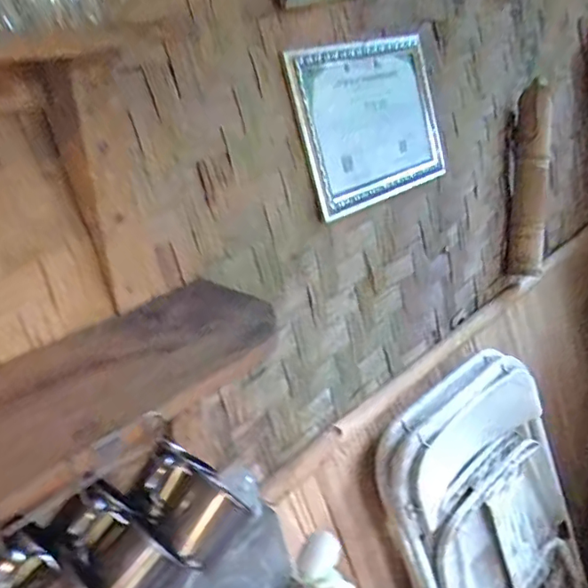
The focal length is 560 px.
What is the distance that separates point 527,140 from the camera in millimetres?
1342

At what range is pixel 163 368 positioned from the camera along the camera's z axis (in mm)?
545

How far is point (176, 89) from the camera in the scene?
2.344 feet

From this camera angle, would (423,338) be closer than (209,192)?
No

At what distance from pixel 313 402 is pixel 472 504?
1.197 feet

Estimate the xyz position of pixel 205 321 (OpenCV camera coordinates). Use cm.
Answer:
(-9.7, 3.1, 61.0)

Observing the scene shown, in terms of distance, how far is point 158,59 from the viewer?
2.276 ft

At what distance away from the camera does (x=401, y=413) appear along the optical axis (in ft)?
3.354

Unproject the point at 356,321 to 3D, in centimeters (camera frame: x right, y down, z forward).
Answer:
(11.0, 4.9, 98.0)

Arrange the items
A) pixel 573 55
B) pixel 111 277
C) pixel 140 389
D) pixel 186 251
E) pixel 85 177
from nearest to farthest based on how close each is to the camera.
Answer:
pixel 140 389 < pixel 85 177 < pixel 111 277 < pixel 186 251 < pixel 573 55

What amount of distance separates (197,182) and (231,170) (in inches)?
2.24

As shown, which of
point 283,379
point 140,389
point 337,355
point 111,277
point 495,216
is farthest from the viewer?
point 495,216

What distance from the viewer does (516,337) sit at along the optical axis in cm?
143.8

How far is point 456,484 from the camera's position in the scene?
3.548 ft

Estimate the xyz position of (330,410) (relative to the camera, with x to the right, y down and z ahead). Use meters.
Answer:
(0.062, 0.195, 0.932)

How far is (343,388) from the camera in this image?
959mm

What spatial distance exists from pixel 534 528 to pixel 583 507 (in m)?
0.513

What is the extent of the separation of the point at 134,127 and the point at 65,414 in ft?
1.177

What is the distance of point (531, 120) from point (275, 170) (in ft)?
2.740

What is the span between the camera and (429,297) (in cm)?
112.8

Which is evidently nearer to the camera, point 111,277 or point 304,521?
point 111,277

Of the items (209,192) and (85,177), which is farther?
(209,192)

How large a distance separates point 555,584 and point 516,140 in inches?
38.53
